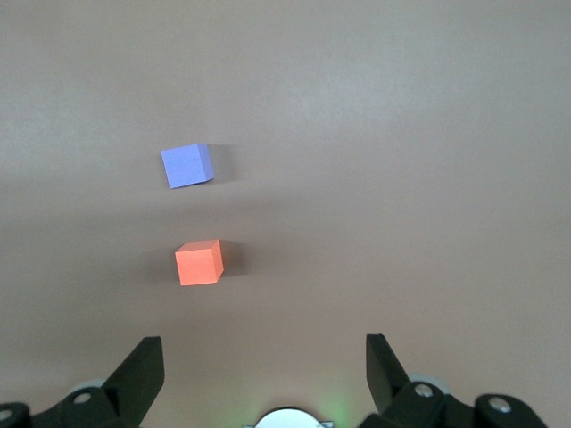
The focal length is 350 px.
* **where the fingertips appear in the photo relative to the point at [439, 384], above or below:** above
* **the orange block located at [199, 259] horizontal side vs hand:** left
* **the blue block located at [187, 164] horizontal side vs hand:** left
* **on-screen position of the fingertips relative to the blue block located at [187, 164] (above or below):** below
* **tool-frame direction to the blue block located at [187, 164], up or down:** up
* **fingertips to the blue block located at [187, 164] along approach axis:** 39 cm
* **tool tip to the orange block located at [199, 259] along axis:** 41 cm
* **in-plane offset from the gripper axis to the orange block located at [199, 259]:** 13 cm left / 6 cm down
